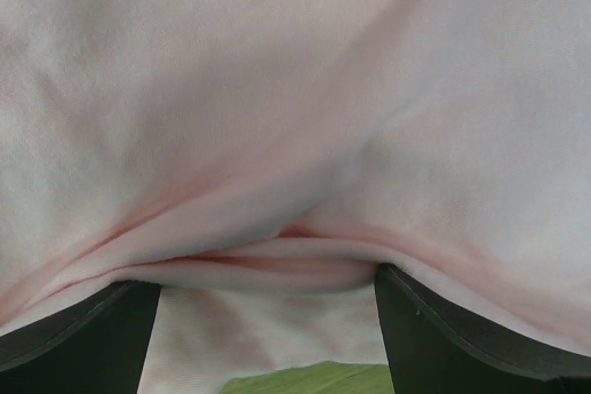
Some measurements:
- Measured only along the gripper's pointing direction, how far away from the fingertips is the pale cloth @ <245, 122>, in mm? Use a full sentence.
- Depth-wise, along the approach, the pale cloth @ <245, 122> lies in front of the fingers by 26 millimetres.
